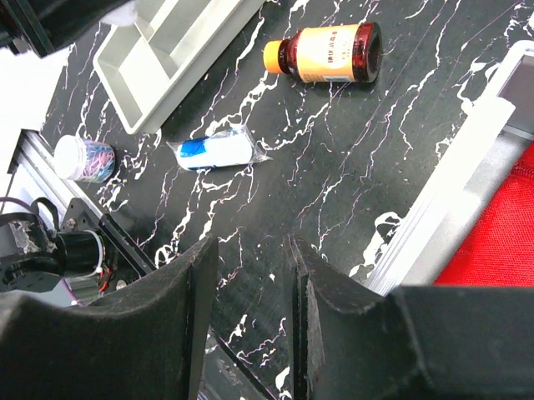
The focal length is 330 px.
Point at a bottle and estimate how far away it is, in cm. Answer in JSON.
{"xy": [344, 53], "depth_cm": 25.4}
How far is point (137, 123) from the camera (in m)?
0.388
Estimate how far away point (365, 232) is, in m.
0.282
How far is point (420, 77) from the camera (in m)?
0.264
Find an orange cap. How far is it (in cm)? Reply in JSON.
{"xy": [271, 49], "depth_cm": 29.5}
